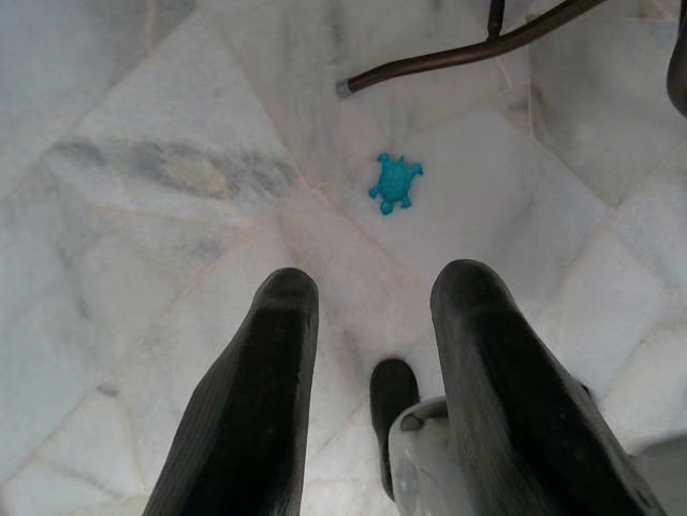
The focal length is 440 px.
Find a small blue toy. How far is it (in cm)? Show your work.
Pixel: (397, 176)
Edges: (387, 214), (402, 157)
Size in pixels = √((402 - 387)² + (214 - 157)²) = 59 px
Physical size ≈ 9.0 cm
Distance from the camera = focal length · physical size / size in pixels = 440 · 9.0 / 59 = 67.1 cm
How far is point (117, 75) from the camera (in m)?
0.69
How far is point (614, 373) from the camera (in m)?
0.65
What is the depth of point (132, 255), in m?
0.65
